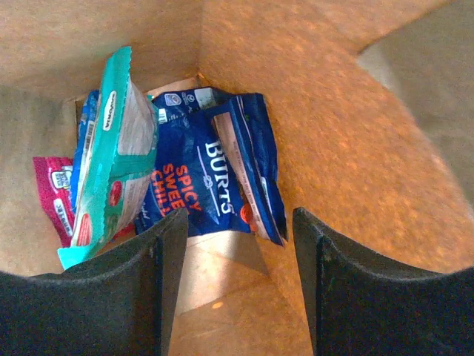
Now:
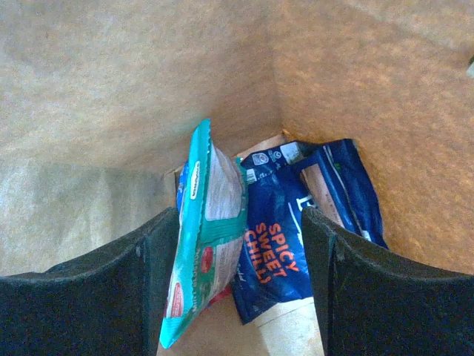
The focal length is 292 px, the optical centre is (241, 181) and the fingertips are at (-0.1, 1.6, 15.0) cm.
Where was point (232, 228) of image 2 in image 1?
[142, 165]
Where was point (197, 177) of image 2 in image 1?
[112, 108]
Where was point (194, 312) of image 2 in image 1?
[101, 243]
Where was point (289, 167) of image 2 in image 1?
[202, 112]
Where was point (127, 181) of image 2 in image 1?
[18, 103]
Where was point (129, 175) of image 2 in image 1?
[20, 96]
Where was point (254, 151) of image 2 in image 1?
[167, 91]
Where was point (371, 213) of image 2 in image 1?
[270, 162]
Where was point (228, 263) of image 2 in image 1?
[135, 199]
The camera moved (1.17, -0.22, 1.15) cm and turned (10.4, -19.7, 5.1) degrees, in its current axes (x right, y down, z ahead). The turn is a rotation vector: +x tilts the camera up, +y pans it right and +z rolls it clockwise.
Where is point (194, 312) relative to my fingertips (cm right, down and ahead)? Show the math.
Match in image 1: (101, 243)
Lens distortion: small
Without the rotation = (101, 243) rotated by (-10.4, 19.7, -5.1) degrees = (214, 300)
Shift in x = 214 − 194 = 20 px
Pixels from centre = 214 − 241 = -27 px
Depth = (focal length × move right − pixels from centre × move ahead) / shift = (292 × 1.17 − (-27) × 1.15) / 20 = (341.64 − (-31.05)) / 20 = 372.69 / 20 = 18.6 cm
Right of the camera = (x − centre x) × depth / focal length = (194 − 241) × 18.6 / 292 = -3.0 cm
Down from the camera = (y − centre y) × depth / focal length = (312 − 181) × 18.6 / 292 = 8.3 cm
From the fingertips = (right, down, depth) − fingertips = (-3.0, 8.3, 18.6) − (-0.1, 1.6, 15.0) = (-2.9, 6.7, 3.6) cm
Between the fingers? no
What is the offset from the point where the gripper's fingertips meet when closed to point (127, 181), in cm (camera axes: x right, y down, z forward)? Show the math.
Match in image 1: (18, 103)
Lens distortion: small, but there's too little parallax to triangulate reliably
Depth by eye ≈ 23.1 cm
Right of the camera = (x − centre x) × depth / focal length = (127 − 241) × 23.1 / 292 = -9.0 cm
Down from the camera = (y − centre y) × depth / focal length = (181 − 181) × 23.1 / 292 = 0.0 cm
From the fingertips = (right, down, depth) − fingertips = (-9.0, 0.0, 23.1) − (-0.1, 1.6, 15.0) = (-8.9, -1.6, 8.1) cm
Between the fingers? no
